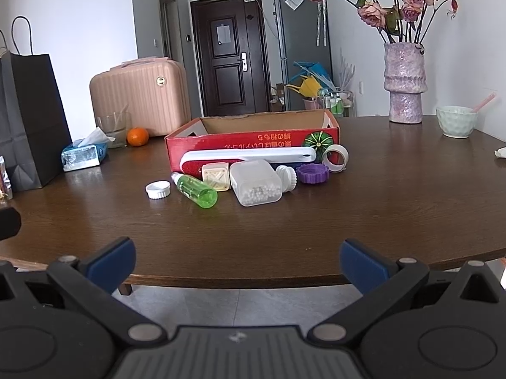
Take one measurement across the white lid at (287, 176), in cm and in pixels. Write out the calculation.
Real span ≈ 4.0 cm
Opposite edges: (283, 165), (292, 190)
Apparent span = √((292 - 283)² + (190 - 165)²) = 27 px
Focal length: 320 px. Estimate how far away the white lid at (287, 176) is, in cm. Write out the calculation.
Distance from the camera = focal length · real span / apparent span = 320 · 4.0 / 27 = 47.4 cm
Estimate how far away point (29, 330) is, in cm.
4.7
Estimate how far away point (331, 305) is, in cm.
113.9
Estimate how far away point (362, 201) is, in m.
0.409
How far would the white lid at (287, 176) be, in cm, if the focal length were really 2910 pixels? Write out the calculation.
Distance from the camera = focal length · real span / apparent span = 2910 · 4.0 / 27 = 431.1 cm
